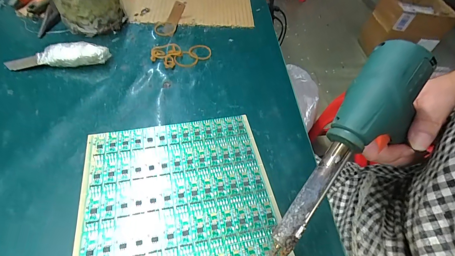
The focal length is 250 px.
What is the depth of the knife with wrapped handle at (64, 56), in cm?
31.0
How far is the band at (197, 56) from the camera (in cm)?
35.2
